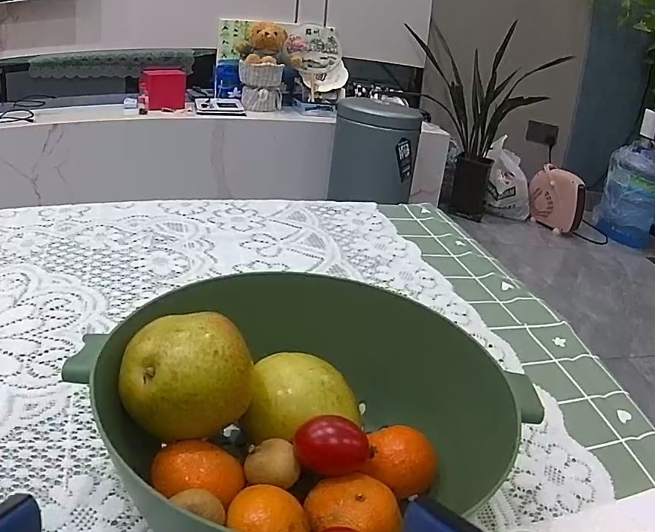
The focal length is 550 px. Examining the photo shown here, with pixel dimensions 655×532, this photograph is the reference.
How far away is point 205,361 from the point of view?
23.5cm

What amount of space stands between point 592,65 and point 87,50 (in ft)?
6.534

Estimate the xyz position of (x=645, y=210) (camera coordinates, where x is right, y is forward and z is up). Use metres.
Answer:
(1.355, 2.121, 0.287)

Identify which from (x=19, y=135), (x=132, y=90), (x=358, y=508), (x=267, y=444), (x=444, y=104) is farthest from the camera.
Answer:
(x=444, y=104)

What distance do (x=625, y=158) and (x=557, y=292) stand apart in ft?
3.029

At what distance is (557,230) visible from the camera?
6.886ft

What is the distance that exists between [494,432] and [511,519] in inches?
2.98

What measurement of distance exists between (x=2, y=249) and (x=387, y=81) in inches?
67.84

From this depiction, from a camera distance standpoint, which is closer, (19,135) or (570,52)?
(19,135)

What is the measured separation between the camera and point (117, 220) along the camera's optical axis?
1.916ft

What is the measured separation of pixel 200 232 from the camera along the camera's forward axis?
57.6 cm

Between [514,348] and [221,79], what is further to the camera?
[221,79]

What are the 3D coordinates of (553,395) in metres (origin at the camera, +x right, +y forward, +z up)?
(0.178, 0.406, -0.092)

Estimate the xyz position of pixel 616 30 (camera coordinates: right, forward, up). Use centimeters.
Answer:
(130.7, 211.7, 108.1)

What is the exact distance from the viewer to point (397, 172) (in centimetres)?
159.5

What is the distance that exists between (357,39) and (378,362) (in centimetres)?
178.4

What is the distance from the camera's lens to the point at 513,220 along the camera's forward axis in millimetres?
2120

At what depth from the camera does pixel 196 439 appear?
0.802ft

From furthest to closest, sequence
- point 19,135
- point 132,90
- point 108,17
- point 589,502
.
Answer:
point 132,90 > point 108,17 > point 19,135 > point 589,502

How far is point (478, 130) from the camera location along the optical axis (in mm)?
1960

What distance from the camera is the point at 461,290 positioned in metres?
0.539

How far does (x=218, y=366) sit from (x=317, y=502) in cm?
7.6

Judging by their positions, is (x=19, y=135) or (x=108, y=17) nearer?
(x=19, y=135)
